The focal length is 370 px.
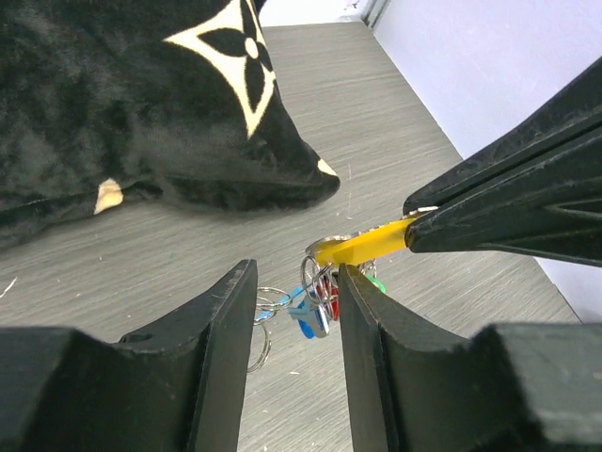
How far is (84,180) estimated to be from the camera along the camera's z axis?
0.334m

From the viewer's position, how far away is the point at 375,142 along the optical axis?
1.983 feet

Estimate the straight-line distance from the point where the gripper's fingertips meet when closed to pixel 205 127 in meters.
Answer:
0.236

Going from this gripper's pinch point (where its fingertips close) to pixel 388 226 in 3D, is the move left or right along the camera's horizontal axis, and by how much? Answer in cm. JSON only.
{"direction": "right", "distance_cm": 3.1}

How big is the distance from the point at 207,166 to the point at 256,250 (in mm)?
125

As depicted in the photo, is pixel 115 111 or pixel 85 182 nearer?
pixel 115 111

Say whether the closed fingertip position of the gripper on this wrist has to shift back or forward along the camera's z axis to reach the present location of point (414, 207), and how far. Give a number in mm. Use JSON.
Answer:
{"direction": "back", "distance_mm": 33}

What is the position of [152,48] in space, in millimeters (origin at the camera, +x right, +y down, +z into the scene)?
(-123, -149, 304)

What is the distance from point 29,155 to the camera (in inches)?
11.69

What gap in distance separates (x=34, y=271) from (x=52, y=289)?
0.026m

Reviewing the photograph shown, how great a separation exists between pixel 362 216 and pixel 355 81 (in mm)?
279

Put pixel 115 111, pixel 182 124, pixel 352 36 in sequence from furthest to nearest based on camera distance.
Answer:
pixel 352 36, pixel 182 124, pixel 115 111

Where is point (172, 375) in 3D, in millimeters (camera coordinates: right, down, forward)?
(-19, 22, 54)

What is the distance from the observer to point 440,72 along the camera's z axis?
2.268 ft

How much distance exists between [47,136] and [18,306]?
0.172 metres

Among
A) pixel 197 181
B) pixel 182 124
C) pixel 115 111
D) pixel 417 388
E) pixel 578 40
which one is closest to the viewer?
pixel 417 388

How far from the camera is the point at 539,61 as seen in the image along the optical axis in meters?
0.552

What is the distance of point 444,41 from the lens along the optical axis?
667 millimetres

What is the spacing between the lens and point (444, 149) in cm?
65.4

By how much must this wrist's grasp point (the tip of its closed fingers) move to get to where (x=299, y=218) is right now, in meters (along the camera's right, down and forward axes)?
(0.000, -0.028, 0.342)

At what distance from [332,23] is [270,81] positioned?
433mm

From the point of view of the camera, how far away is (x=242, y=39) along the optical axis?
1.149 feet

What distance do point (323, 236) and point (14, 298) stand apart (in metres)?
0.340

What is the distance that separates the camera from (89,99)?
0.294 m

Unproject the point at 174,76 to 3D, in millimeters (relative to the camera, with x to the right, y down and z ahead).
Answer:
(-108, -128, 312)

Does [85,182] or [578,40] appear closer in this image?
[85,182]

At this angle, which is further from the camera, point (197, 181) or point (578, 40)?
point (578, 40)
